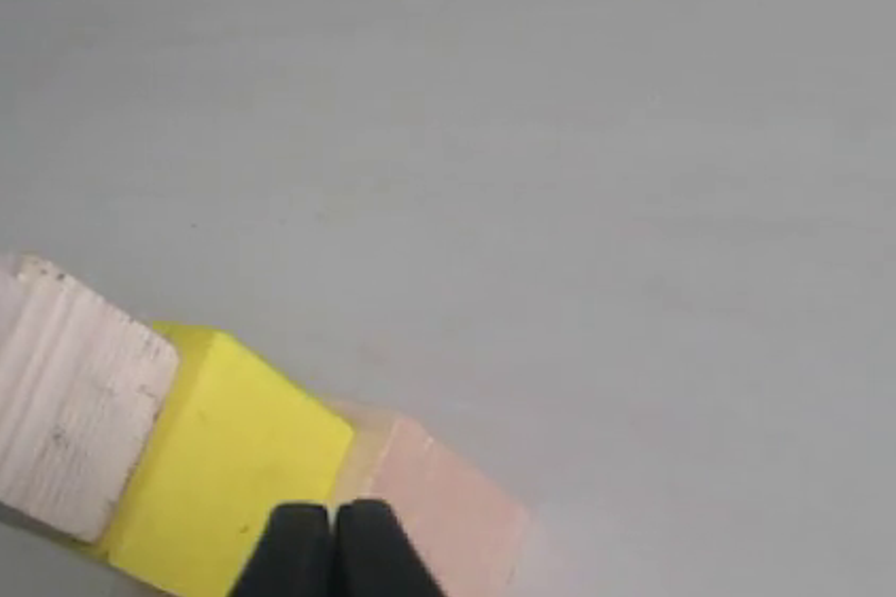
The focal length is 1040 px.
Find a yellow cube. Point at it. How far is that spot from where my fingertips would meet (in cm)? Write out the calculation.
Where the fingertips would meet: pixel (331, 582), depth ~ 12.0 cm
Yellow cube: pixel (245, 445), depth ~ 25.2 cm
Forward = object depth - fingertip depth = 25.2 - 12.0 = 13.2 cm
Right of the fingertips ~ -1.9 cm
Down from the fingertips ~ 0.4 cm
Straight-line distance = sqrt(forward**2 + right**2 + down**2) = sqrt(13.2**2 + (-1.9)**2 + 0.4**2) = 13.3 cm
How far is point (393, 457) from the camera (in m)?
0.277
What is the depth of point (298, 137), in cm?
51.9
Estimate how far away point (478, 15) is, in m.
0.482
